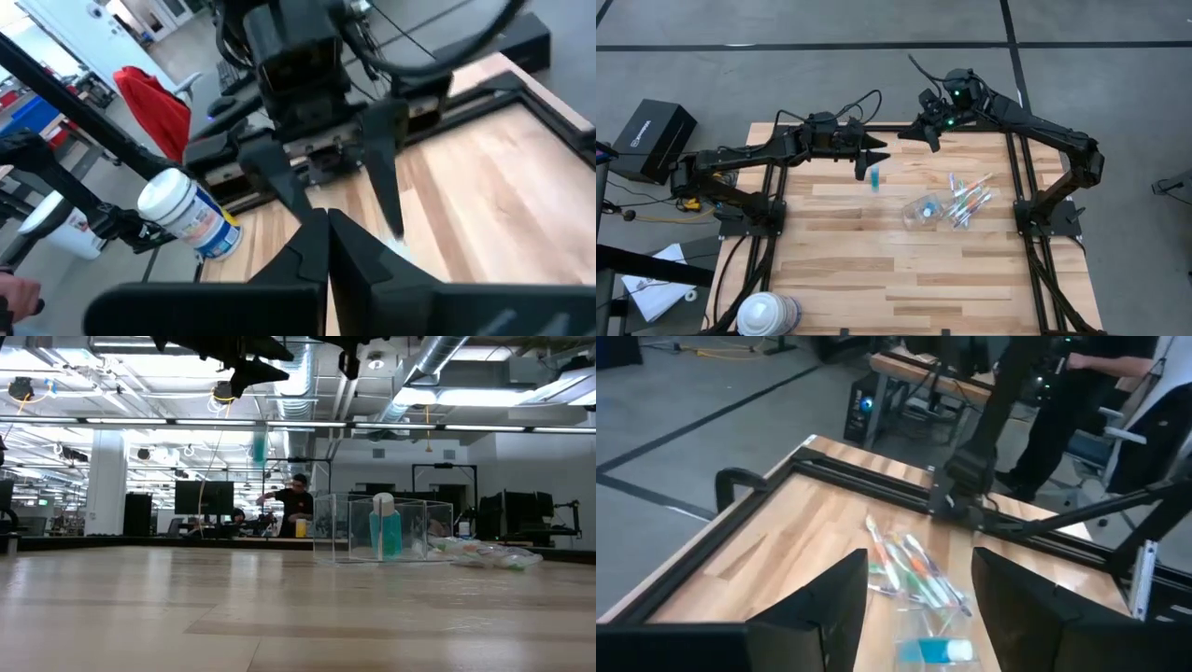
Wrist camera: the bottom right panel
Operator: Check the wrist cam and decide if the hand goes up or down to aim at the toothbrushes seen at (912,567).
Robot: down
